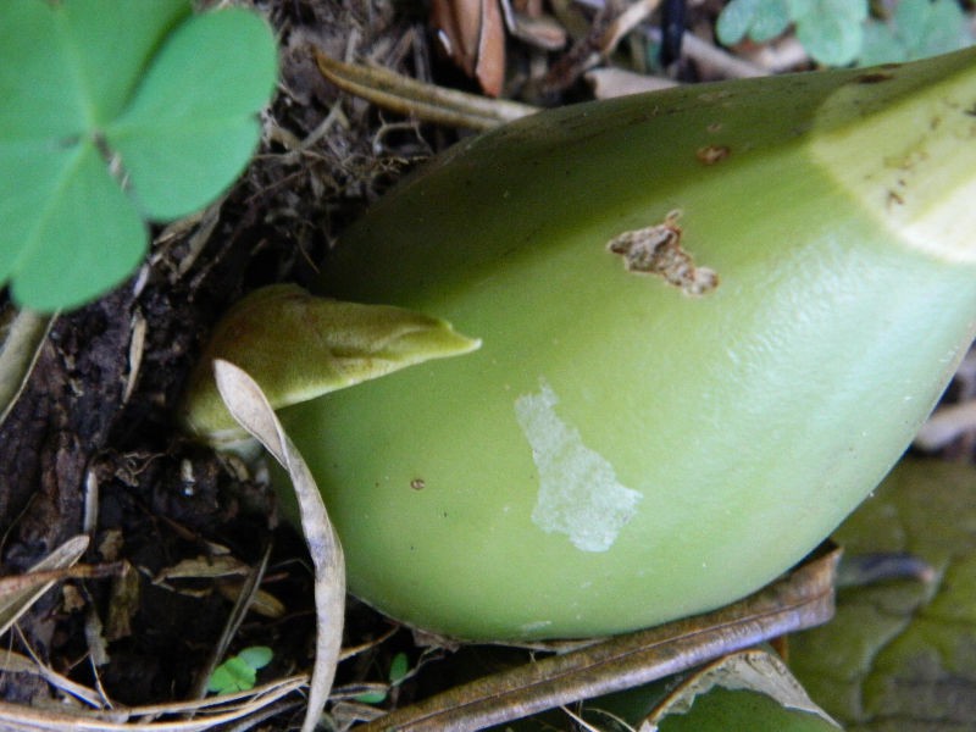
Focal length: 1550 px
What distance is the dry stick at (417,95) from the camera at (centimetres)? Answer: approx. 20.2 centimeters
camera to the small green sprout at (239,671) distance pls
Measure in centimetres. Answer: approx. 17.2 centimeters
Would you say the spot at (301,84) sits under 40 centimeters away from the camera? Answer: yes
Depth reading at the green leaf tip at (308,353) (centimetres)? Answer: approx. 15.5 centimeters
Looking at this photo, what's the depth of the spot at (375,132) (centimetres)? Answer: approx. 20.0 centimeters
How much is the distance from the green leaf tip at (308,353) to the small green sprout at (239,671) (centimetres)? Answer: approx. 4.0 centimeters
